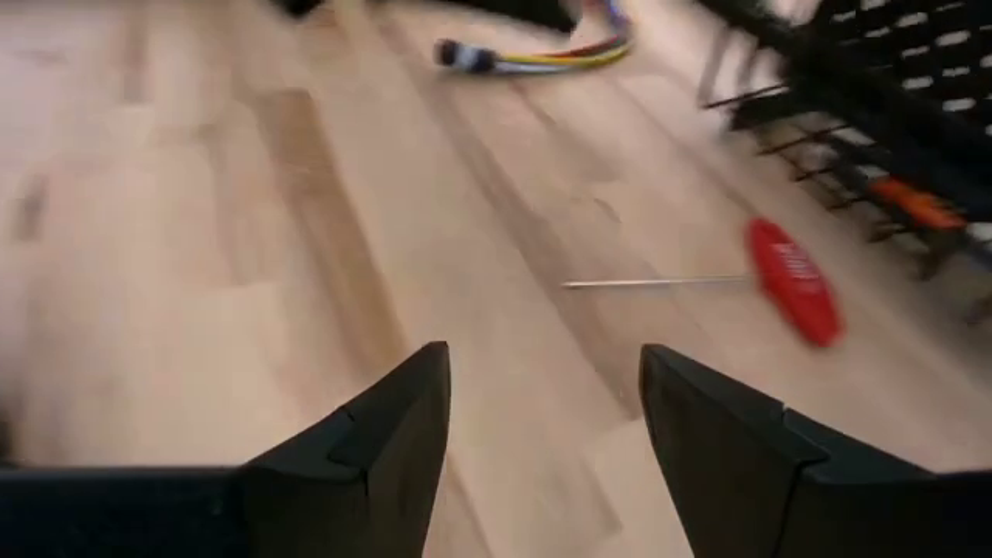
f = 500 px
Measured along the approach axis, the fingertips are short of the thin metal shaft by 13.4 centimetres.
